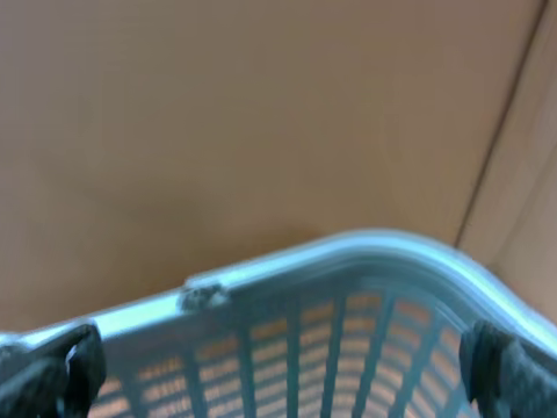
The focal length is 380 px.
Question: How far would I have to move to get from the spot at pixel 22,26 to the spot at pixel 535,155 in a straight line in cm?
Answer: 58.6 cm

Question: Check whether the distance from the camera to the spot at pixel 279,199 is below 60 cm. Return a boolean.
Answer: true

Question: Guess how far the spot at pixel 482,180 is from the lens. (in cm)
Answer: 50.5 cm

